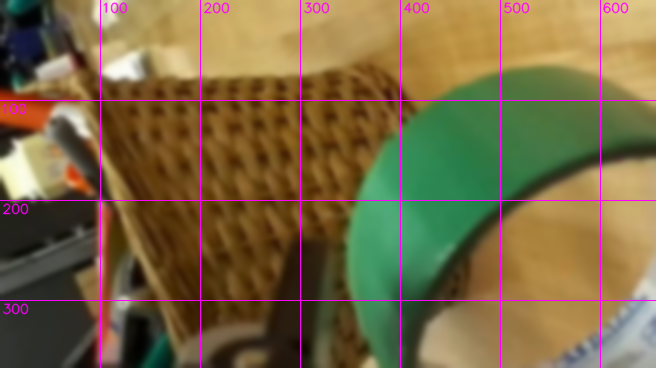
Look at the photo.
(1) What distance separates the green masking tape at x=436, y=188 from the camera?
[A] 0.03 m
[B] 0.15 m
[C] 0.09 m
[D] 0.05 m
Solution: [B] 0.15 m
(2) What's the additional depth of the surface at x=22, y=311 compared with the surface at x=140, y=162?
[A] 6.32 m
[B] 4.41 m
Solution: [B] 4.41 m
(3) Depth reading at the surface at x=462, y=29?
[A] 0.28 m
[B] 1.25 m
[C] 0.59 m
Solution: [A] 0.28 m
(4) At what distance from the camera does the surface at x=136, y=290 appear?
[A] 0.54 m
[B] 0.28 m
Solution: [B] 0.28 m
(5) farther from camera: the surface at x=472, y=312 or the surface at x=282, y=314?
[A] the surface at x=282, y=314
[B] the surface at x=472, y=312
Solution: [B] the surface at x=472, y=312
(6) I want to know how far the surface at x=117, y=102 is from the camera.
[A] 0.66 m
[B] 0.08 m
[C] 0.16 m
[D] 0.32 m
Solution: [D] 0.32 m
